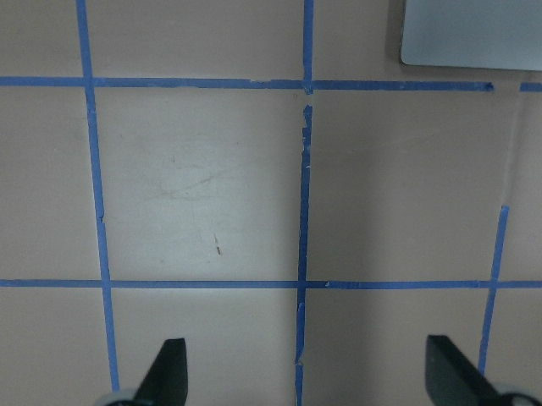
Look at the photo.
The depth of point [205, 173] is 457 mm.
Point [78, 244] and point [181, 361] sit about 409 mm from each other.
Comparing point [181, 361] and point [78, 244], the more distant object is point [78, 244].
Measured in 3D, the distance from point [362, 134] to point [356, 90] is 50 mm.
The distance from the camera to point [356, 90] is 434 mm.
